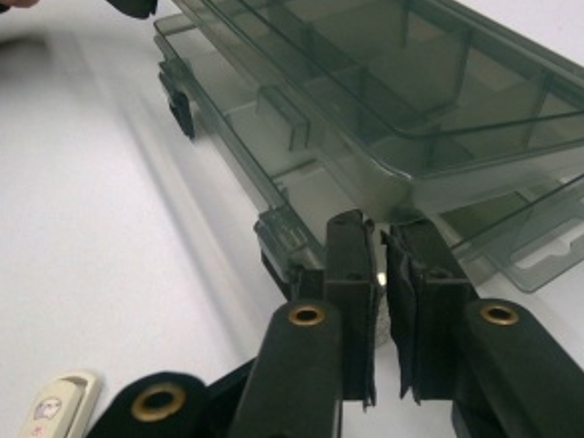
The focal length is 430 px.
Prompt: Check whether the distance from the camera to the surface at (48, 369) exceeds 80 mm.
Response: yes

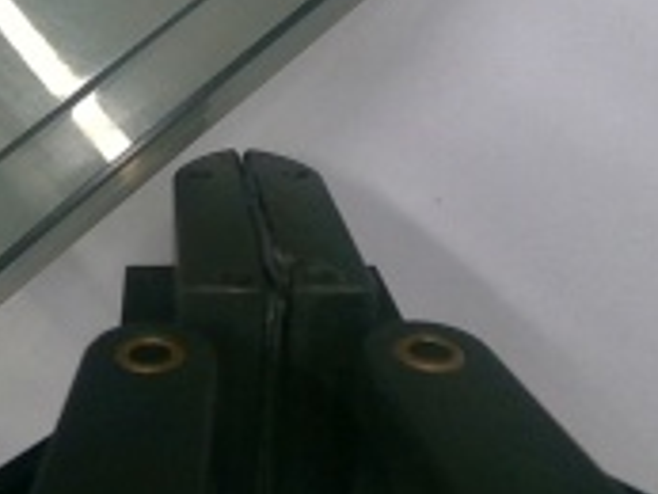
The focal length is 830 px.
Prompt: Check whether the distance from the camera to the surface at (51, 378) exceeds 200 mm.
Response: no

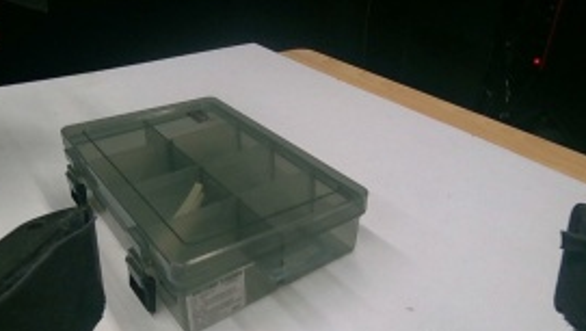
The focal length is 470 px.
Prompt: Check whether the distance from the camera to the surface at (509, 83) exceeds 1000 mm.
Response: yes

